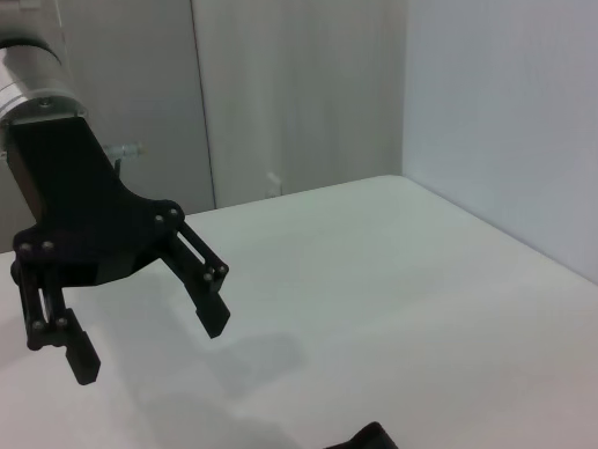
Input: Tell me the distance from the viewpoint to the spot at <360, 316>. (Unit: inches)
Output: Maybe 22.9 in.
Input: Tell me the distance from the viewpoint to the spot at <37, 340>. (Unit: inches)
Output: Maybe 13.4 in.
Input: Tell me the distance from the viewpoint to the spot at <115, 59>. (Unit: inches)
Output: Maybe 74.2 in.
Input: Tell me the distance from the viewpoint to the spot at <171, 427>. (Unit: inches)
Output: Maybe 18.5 in.
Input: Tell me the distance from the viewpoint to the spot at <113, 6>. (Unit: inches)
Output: Maybe 72.4 in.
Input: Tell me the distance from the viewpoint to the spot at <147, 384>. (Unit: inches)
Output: Maybe 20.1 in.
